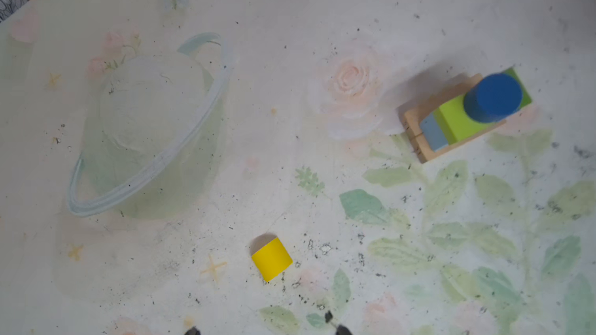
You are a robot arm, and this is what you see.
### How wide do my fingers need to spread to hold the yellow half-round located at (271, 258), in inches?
1.3 in

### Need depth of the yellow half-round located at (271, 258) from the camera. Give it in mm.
272 mm

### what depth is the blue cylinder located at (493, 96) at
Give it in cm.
18.9 cm

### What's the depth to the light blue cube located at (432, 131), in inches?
9.2 in

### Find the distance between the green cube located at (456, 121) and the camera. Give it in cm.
20.7 cm

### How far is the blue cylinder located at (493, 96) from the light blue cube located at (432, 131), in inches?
2.0 in

